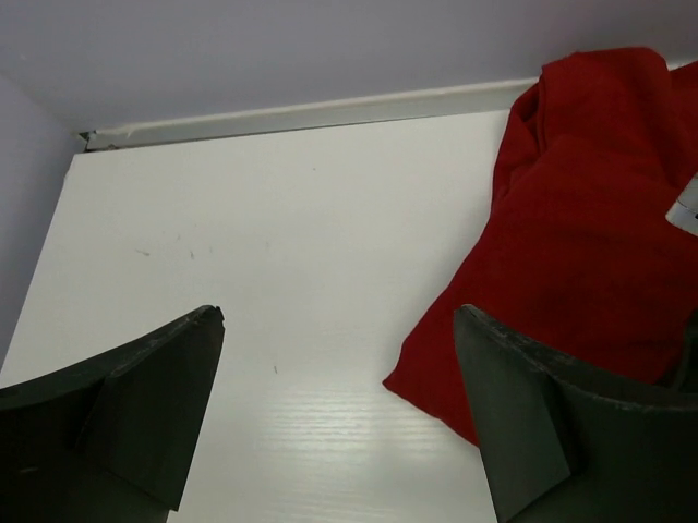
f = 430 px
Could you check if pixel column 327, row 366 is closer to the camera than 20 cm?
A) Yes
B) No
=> B) No
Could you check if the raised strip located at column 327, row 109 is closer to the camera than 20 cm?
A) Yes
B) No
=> B) No
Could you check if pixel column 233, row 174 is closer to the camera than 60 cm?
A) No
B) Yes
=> B) Yes
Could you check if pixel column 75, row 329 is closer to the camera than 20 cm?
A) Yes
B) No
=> B) No
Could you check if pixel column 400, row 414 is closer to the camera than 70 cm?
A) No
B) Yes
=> B) Yes
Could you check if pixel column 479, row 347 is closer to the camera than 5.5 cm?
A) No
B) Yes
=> A) No
